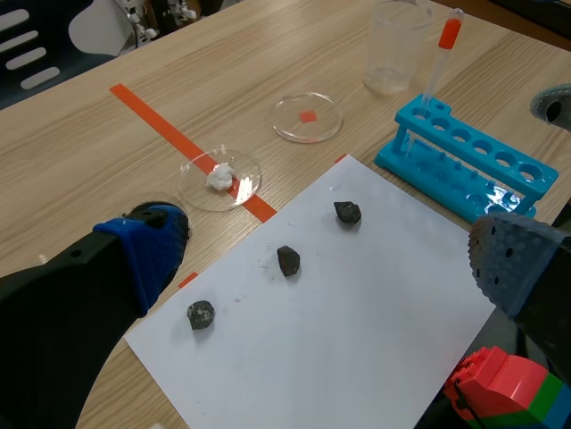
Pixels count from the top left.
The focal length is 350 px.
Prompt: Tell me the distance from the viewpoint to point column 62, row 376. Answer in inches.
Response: 2.7 inches

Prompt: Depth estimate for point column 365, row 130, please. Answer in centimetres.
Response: 43.6 centimetres

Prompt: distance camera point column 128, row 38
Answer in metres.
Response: 1.767 metres

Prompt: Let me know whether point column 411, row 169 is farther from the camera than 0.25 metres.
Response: yes

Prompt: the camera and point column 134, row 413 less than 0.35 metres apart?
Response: yes

